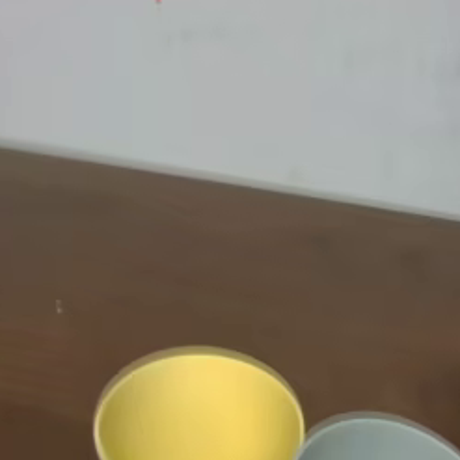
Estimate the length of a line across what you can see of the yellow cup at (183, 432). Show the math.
Actual size ≈ 7.4 cm
Edge pixels: (95, 419), (297, 449)
Apparent size = √((297 - 95)² + (449 - 419)²) = 204 px
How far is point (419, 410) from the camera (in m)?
0.367
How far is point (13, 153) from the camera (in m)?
0.602
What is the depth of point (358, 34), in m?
0.519
